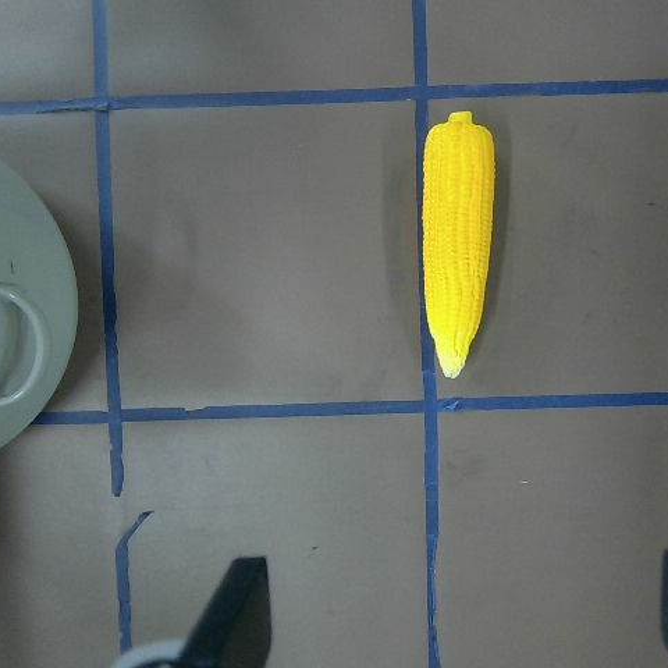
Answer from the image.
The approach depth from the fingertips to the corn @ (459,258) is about 30 cm.
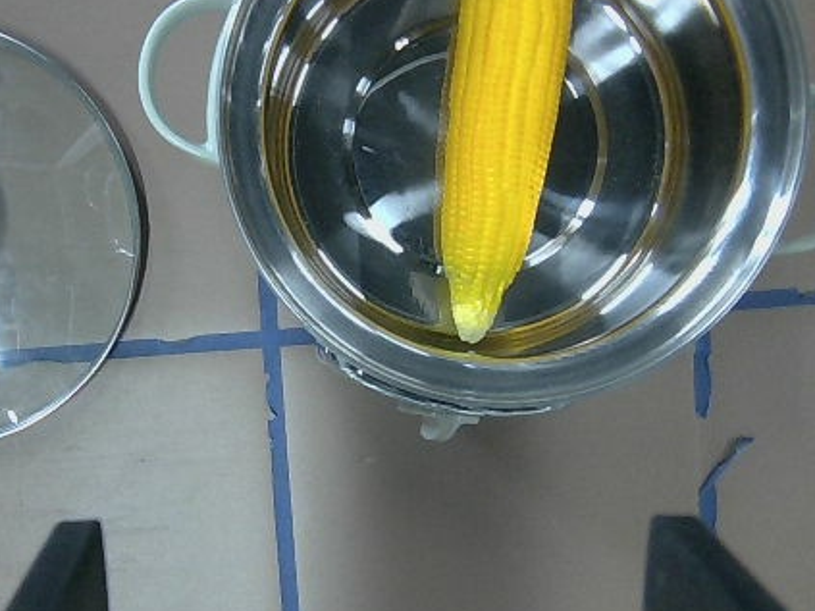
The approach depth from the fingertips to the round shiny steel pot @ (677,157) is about 29 cm.
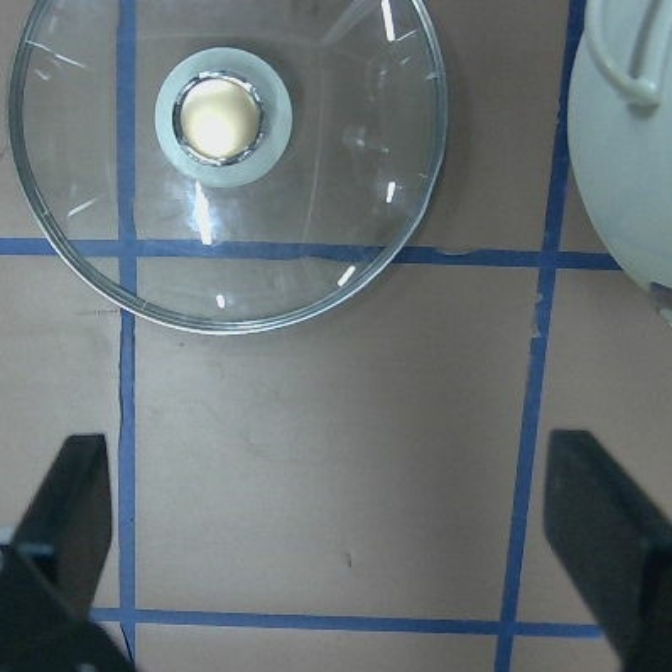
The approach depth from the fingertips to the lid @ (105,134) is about 29 cm.
